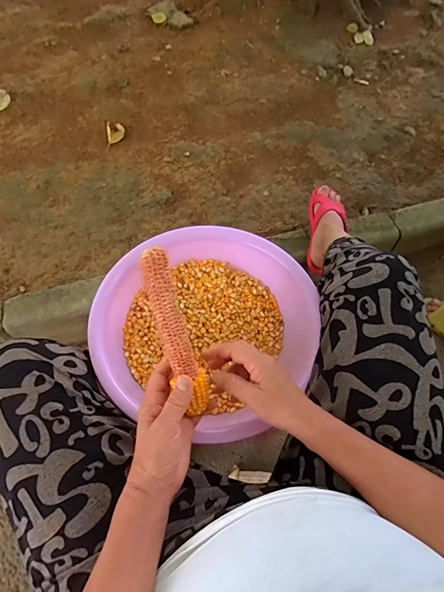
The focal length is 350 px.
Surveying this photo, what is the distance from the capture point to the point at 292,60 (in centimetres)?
121.0

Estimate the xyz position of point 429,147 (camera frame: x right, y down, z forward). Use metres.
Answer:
(0.600, -0.431, 1.021)

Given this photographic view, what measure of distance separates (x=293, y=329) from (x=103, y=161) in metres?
0.813

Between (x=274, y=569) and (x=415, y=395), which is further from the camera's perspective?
(x=415, y=395)

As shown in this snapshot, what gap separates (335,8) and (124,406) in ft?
4.976

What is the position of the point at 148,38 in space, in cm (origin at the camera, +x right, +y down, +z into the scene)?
(-26.9, -93.8, 128.2)

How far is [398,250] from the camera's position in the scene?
0.909m

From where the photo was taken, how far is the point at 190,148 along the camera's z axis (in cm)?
107.1

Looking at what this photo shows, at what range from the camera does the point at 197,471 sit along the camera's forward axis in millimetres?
409

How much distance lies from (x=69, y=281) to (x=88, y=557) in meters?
0.654

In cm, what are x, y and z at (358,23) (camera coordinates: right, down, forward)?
(47.8, -95.6, 123.5)

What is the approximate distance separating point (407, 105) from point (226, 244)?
0.885m

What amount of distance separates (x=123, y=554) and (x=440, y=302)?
89.3 centimetres

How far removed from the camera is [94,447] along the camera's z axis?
386mm

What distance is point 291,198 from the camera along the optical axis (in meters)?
0.980

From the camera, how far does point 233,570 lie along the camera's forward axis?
0.268 m

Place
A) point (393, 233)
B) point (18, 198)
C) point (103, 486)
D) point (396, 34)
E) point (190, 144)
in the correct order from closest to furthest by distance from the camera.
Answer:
point (103, 486)
point (393, 233)
point (18, 198)
point (190, 144)
point (396, 34)

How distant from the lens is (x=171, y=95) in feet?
3.875

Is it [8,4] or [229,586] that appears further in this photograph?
[8,4]

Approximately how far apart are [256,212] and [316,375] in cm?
61.0

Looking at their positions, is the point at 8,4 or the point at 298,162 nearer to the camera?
the point at 298,162

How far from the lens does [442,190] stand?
0.945 metres

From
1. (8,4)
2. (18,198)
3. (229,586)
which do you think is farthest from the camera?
(8,4)
